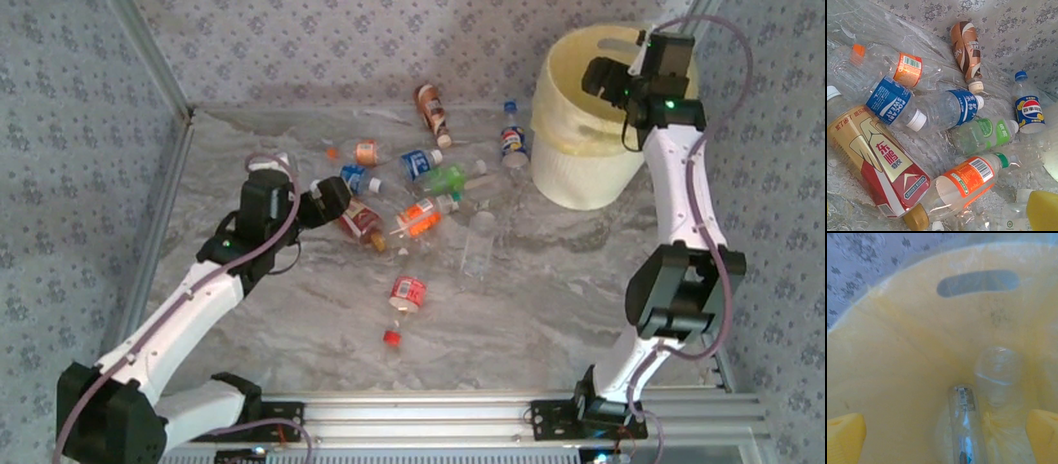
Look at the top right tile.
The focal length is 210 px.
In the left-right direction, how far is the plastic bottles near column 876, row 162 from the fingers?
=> 5.6 centimetres to the left.
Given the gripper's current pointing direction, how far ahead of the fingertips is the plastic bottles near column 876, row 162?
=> 12.5 centimetres.
